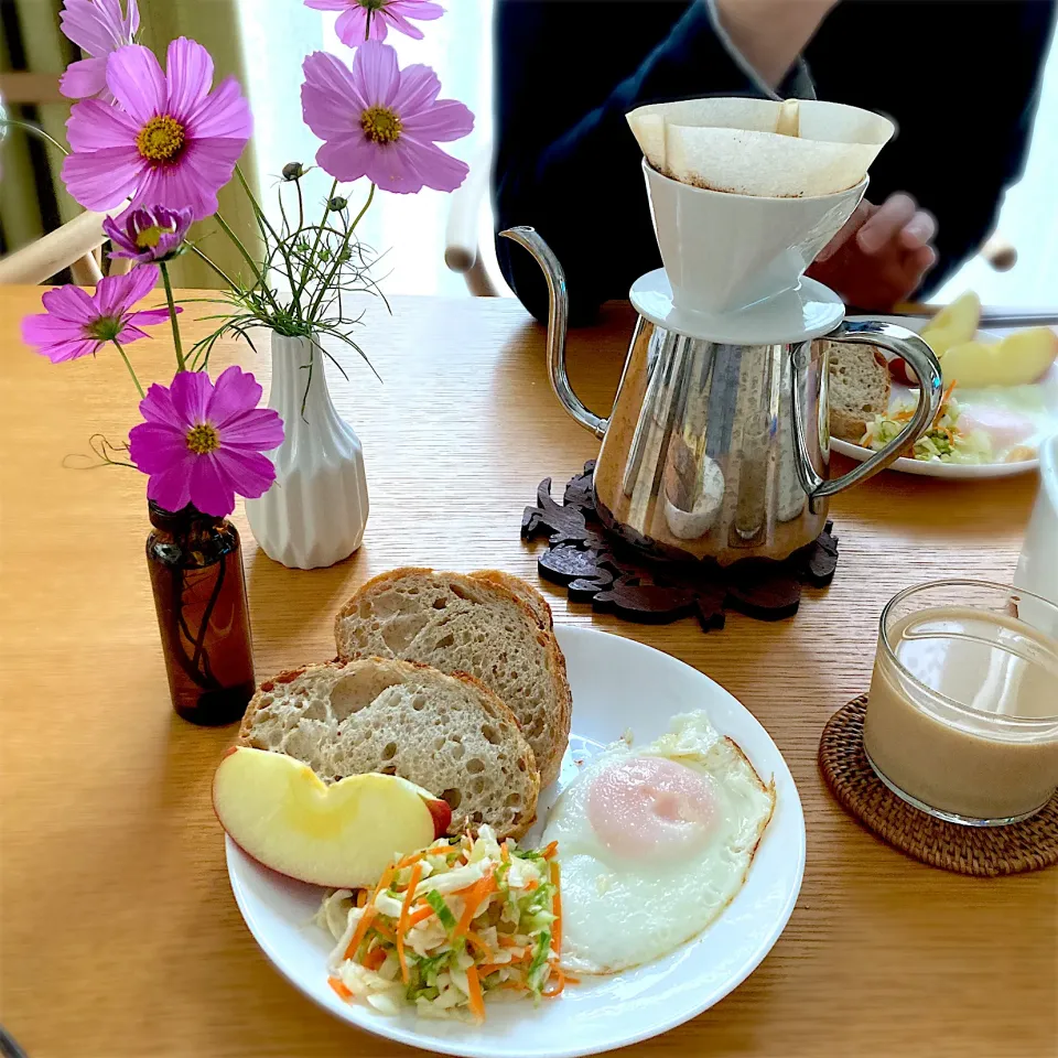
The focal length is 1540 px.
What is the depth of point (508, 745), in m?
0.65
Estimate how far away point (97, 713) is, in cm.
70.0
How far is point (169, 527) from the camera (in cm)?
63.8
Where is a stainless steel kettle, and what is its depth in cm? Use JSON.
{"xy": [722, 432], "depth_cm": 74.6}
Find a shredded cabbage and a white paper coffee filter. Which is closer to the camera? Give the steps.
Shredded cabbage: at (449, 930), depth ≈ 56.1 cm
White paper coffee filter: at (758, 147), depth ≈ 69.4 cm
Comparison: 56.1 < 69.4
Closer to the camera: shredded cabbage
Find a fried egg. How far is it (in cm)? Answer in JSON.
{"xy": [654, 843], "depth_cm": 62.7}
